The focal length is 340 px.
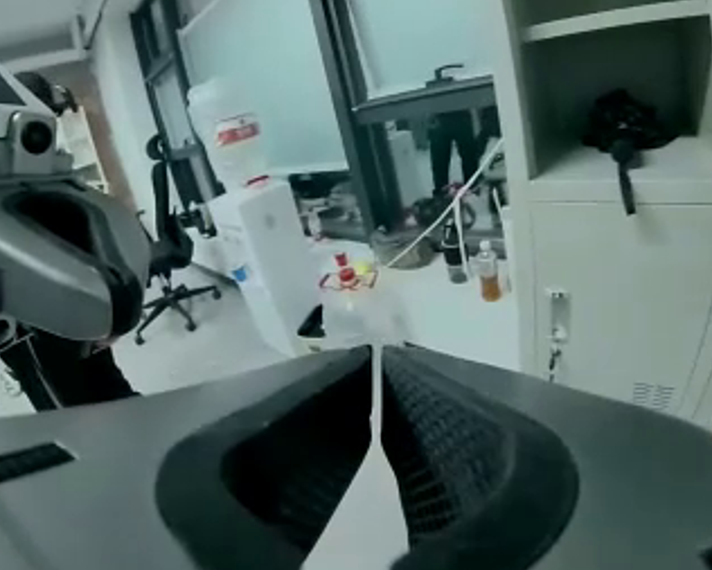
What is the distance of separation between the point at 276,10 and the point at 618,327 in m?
1.953

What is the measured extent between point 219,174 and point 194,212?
5.648 feet

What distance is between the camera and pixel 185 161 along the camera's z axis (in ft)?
10.015

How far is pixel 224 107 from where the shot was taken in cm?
121.6

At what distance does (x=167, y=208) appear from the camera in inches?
82.42

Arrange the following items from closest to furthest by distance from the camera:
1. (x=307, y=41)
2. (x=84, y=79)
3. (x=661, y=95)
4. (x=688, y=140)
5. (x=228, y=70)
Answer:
(x=688, y=140)
(x=661, y=95)
(x=307, y=41)
(x=228, y=70)
(x=84, y=79)

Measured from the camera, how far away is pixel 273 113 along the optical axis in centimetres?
181.4

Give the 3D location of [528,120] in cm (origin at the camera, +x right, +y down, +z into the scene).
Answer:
(23.3, -21.1, 38.2)

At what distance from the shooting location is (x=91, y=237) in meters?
0.137

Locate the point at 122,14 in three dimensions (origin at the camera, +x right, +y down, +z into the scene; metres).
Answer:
(-2.469, -2.520, 2.357)

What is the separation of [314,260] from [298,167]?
57.3cm

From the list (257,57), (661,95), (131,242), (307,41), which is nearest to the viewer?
(131,242)

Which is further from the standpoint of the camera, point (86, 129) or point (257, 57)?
point (86, 129)

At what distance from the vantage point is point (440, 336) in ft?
4.256

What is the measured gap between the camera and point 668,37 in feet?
1.299

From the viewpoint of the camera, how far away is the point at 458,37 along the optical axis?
3.148 feet

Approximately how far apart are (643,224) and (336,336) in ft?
3.975

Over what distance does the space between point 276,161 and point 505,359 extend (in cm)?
172.6

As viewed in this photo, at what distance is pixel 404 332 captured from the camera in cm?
143.7

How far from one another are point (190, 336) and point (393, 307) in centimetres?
151.8

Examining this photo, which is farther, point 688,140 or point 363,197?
point 363,197

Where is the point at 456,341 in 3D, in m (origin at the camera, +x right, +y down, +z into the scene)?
(0.360, 0.214, 1.238)

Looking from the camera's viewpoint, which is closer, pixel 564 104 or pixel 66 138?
pixel 564 104
